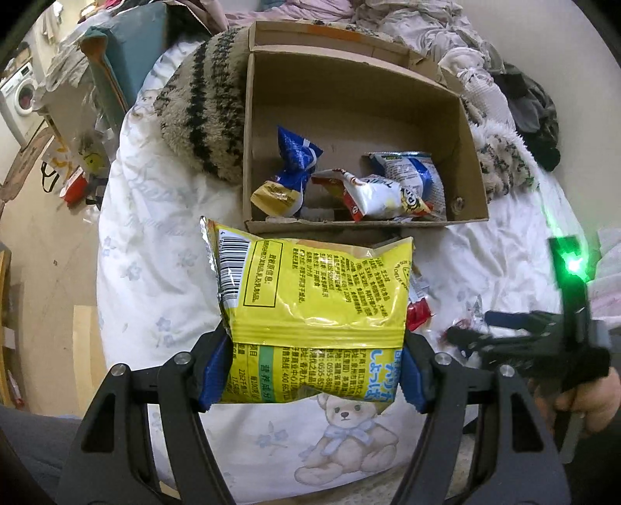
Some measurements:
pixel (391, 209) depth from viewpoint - 21 centimetres.
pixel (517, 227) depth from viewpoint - 34 centimetres.
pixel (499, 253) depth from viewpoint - 31 centimetres.
